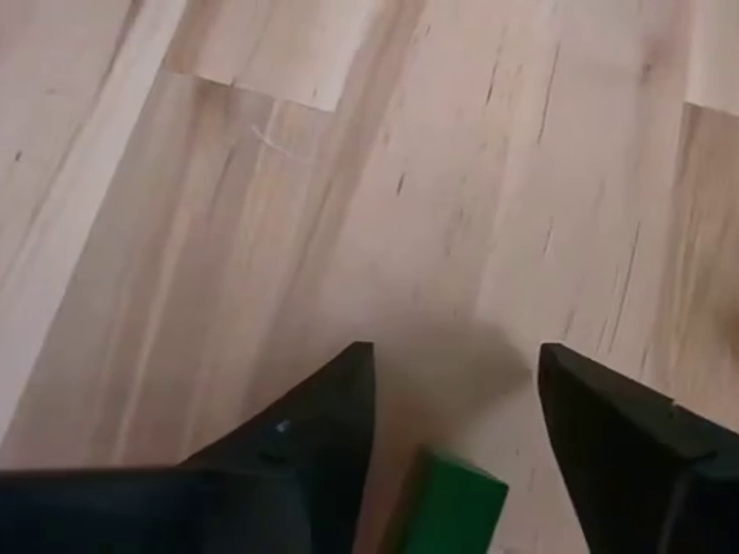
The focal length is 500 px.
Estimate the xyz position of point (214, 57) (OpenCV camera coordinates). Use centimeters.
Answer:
(-3.3, -4.7, 11.1)

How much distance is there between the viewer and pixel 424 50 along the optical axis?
4.41 inches

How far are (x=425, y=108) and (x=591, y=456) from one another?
0.08 metres

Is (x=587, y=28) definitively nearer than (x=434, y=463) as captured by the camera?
No

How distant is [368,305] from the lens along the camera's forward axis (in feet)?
0.34

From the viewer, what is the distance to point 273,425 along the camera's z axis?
2.74 inches

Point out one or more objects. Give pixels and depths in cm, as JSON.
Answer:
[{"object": "green block", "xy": [447, 500], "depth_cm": 9.1}]

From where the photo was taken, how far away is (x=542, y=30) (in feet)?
0.37

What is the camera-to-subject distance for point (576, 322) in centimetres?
10.1

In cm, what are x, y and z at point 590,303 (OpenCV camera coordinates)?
(4.7, 0.6, 10.2)

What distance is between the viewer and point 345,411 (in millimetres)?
78

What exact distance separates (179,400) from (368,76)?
0.08m

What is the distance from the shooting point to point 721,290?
103 mm

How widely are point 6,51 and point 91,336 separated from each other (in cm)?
6.3

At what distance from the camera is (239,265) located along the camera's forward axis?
103 mm

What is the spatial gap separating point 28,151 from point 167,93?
1.16 inches
